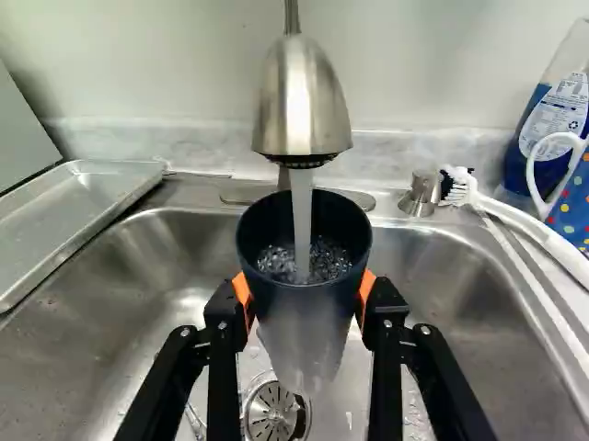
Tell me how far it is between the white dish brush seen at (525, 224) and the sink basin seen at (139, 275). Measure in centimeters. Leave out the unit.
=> 57.8
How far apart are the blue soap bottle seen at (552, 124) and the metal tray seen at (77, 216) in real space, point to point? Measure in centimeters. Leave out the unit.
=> 73.6
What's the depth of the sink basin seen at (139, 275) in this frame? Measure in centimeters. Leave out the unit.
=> 36.0
